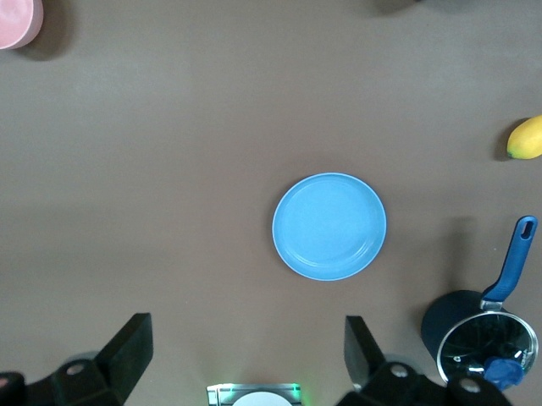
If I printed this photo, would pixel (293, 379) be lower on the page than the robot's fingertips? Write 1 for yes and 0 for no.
1
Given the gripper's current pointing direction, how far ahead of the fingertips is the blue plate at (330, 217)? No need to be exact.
42 centimetres
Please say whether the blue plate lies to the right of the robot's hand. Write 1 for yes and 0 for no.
1
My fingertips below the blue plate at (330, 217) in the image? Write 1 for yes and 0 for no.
1
